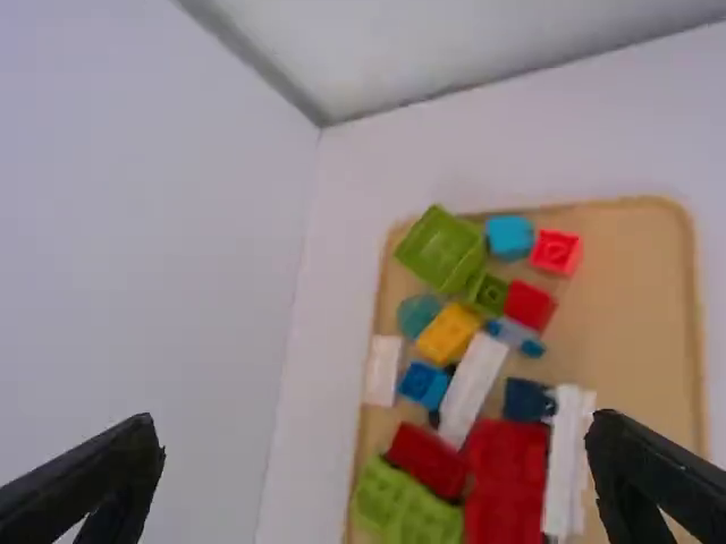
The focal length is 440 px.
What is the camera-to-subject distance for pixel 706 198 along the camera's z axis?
0.331 metres

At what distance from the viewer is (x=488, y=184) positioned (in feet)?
1.424

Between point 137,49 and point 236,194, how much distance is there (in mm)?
156

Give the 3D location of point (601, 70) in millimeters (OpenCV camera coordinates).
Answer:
(213, -191, 407)

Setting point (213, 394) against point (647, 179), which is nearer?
point (647, 179)

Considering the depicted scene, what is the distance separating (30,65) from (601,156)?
458 mm

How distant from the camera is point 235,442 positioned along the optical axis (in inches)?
17.66

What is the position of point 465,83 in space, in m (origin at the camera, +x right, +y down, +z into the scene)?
(0.104, -0.217, 0.495)

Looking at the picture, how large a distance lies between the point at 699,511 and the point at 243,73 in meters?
0.539

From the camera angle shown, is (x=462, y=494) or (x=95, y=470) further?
(x=462, y=494)

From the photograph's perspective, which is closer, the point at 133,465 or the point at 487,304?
the point at 133,465

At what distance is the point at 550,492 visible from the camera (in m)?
0.289

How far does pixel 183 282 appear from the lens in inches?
16.44

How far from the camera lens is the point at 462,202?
1.458ft

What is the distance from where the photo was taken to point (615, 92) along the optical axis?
394 mm

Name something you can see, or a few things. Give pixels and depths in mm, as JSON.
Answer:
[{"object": "yellow block", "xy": [449, 333], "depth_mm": 385}]

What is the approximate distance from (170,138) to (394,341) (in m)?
0.285

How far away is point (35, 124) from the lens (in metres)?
0.324
